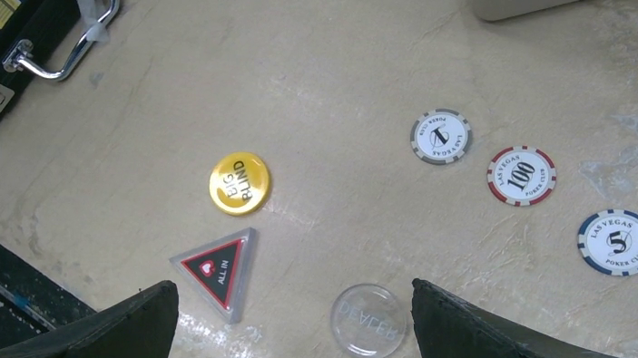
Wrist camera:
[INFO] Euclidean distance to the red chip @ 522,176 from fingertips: 188 millimetres
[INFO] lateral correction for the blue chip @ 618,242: right
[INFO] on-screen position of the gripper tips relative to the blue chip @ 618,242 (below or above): below
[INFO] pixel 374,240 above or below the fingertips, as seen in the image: above
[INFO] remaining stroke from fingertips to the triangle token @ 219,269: 93 millimetres
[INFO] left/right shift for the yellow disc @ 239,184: left by 43 millimetres
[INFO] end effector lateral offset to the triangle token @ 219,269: left by 56 millimetres
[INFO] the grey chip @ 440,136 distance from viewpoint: 269 millimetres
